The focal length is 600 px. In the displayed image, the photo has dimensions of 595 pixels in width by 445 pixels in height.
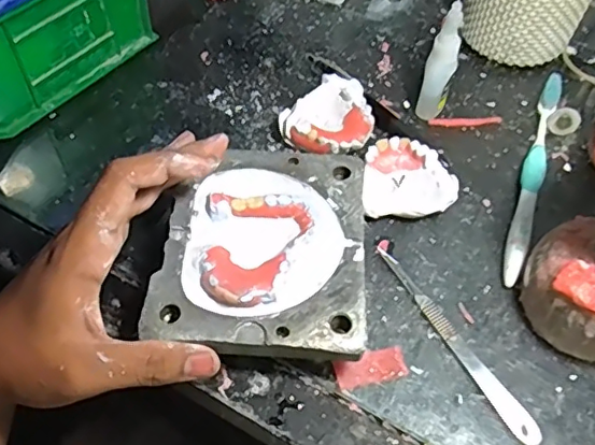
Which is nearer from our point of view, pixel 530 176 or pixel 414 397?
pixel 414 397

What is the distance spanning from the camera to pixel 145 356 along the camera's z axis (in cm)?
29.4

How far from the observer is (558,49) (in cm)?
47.3

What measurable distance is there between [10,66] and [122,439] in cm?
29.3

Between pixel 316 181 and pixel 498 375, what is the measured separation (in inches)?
5.91

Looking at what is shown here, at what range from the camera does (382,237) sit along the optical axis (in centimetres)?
38.7

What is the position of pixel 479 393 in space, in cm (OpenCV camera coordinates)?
(9.9, 9.4, 33.2)

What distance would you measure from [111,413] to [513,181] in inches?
14.16

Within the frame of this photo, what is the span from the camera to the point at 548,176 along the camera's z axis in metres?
0.418

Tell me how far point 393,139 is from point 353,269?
11.6 centimetres

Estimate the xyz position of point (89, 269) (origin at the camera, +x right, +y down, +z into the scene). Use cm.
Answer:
(-10.2, 2.3, 29.4)

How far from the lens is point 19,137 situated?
42.3cm

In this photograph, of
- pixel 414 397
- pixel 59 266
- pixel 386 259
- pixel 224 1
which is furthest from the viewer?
pixel 224 1

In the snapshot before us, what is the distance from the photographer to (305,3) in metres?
0.518

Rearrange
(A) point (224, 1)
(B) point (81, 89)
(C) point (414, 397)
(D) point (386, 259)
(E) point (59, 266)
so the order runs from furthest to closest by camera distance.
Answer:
(A) point (224, 1) → (B) point (81, 89) → (D) point (386, 259) → (C) point (414, 397) → (E) point (59, 266)

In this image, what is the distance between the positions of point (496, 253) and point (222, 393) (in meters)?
0.191

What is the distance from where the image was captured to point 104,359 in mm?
288

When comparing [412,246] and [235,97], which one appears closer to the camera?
[412,246]

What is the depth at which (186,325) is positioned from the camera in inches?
12.11

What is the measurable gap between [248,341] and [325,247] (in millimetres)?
68

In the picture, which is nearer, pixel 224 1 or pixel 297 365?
pixel 297 365

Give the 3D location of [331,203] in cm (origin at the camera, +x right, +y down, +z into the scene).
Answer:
(2.0, -1.1, 35.3)

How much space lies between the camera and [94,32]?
43.5cm
